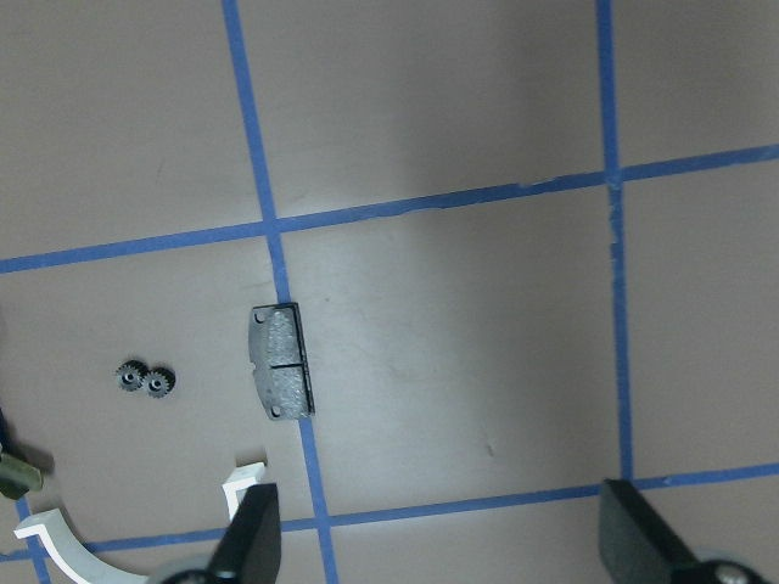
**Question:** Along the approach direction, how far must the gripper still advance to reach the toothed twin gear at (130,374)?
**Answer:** 28 centimetres

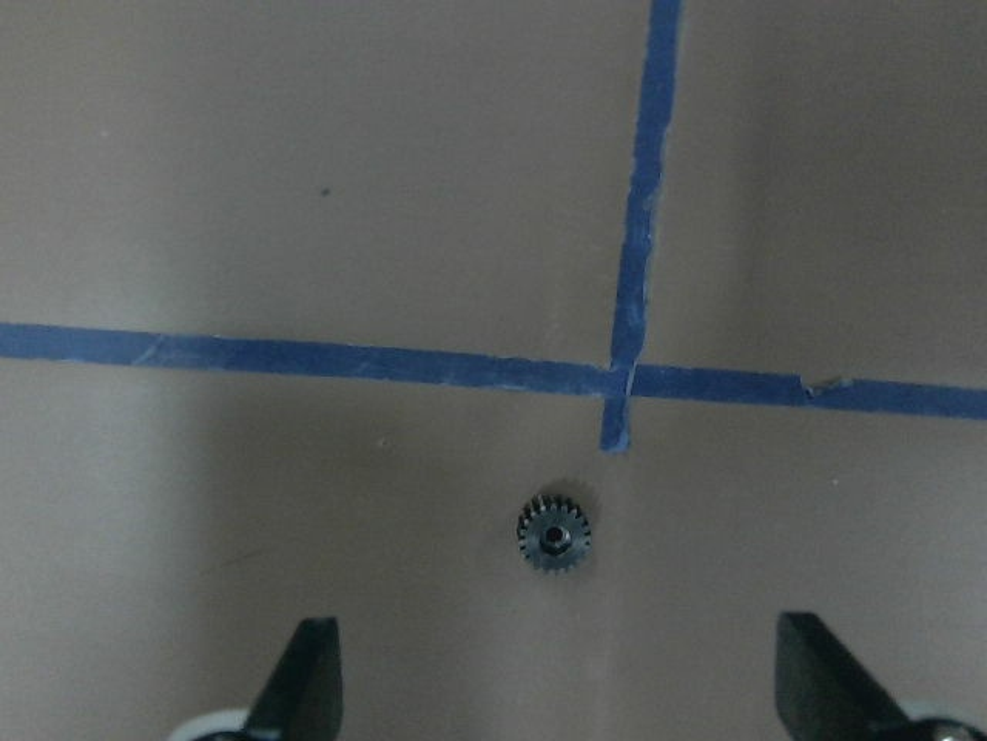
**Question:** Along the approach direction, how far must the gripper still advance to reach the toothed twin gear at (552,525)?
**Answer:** 5 centimetres

